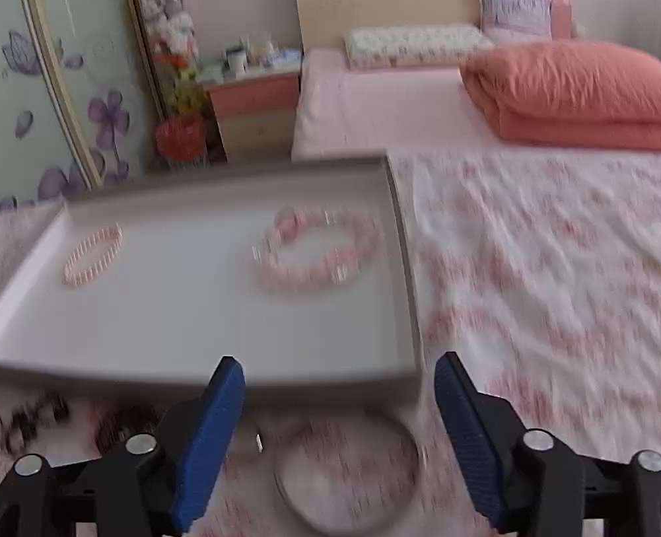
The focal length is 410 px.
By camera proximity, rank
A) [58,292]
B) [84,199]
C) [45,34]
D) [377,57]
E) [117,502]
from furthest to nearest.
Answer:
[377,57] > [45,34] > [84,199] > [58,292] > [117,502]

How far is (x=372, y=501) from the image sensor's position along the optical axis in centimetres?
15.7

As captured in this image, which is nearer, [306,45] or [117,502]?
[117,502]

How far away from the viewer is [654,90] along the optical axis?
2.632 ft

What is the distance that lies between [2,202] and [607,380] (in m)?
1.480

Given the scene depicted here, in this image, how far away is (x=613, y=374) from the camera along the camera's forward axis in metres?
0.180

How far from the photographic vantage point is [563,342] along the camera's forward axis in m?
0.202

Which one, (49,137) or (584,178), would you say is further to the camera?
(49,137)

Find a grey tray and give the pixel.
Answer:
(183, 372)

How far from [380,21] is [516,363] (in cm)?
204.2

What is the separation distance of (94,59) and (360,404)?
75.74 inches

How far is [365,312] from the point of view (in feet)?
0.780

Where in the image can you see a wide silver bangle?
[347, 477]

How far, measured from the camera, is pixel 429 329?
222mm

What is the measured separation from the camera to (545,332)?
0.209 m

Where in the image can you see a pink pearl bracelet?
(94, 253)

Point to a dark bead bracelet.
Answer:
(123,425)

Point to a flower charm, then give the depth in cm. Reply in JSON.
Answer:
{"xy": [318, 248], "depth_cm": 28.5}

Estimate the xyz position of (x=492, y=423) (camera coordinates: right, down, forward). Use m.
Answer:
(0.035, 0.034, 0.079)

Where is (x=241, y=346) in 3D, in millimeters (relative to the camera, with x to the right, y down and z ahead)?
(-52, 45, 230)

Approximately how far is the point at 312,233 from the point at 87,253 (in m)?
0.207

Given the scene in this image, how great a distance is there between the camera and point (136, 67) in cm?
180.6
